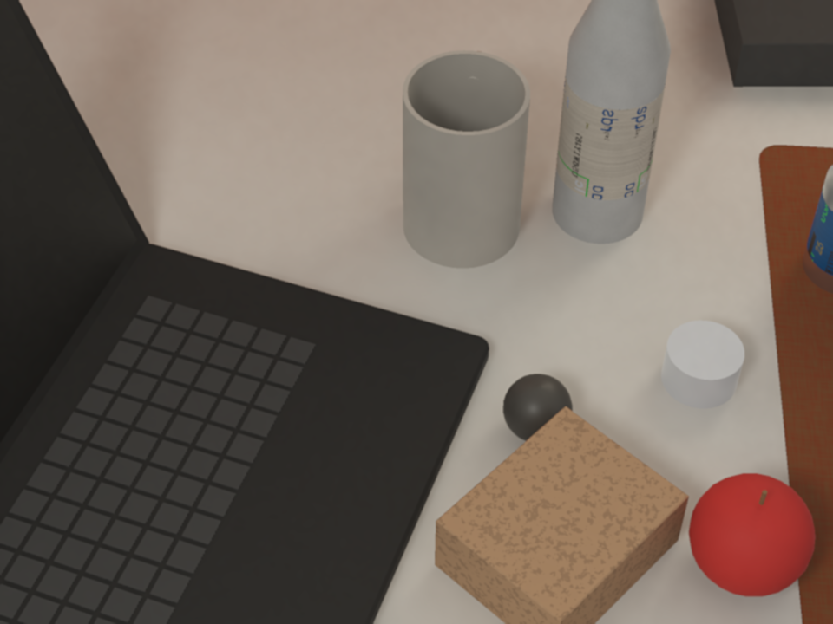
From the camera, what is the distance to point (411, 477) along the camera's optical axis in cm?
85.0

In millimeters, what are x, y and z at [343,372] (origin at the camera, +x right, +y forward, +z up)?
(-43, 899, -36)

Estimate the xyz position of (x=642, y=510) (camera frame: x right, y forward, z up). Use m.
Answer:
(0.118, 0.797, -0.104)

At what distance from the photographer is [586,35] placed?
2.887ft

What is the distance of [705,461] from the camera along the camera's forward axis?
873 millimetres

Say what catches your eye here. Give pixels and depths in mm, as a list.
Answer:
- ball (534, 403): 853 mm
- laptop (191, 406): 881 mm

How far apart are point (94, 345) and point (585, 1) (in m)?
0.47

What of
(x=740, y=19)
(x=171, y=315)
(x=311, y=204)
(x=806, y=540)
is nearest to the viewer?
(x=806, y=540)

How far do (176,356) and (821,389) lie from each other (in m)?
0.38

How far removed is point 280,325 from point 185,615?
0.20m

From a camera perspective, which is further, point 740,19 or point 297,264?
point 740,19

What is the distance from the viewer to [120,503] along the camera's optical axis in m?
0.84

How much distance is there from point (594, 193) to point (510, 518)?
0.25 metres

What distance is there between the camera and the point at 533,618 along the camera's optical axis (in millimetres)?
775

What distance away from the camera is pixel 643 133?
91.8 centimetres

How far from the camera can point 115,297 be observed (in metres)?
0.94

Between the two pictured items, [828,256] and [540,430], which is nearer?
[540,430]

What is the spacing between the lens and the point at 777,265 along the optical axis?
0.97 metres
